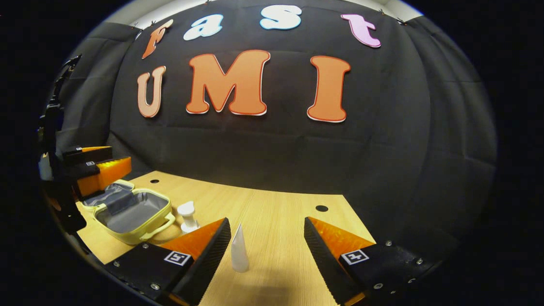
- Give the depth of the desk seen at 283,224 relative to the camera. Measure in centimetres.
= 49.8
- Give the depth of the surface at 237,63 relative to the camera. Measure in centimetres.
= 51.3
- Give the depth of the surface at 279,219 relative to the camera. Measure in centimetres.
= 52.5
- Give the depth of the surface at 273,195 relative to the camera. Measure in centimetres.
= 71.4
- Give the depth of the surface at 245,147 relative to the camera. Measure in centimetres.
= 63.7
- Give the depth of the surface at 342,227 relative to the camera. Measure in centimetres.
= 48.6
